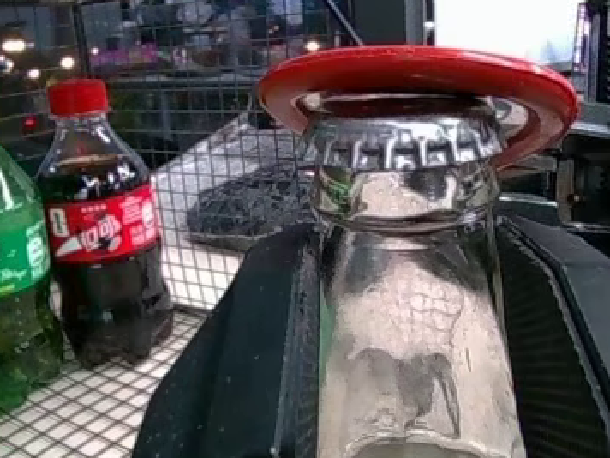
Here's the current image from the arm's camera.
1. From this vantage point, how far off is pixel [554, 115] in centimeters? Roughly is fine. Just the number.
9
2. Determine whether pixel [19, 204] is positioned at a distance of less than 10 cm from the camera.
nope
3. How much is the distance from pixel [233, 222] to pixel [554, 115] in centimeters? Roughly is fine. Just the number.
47
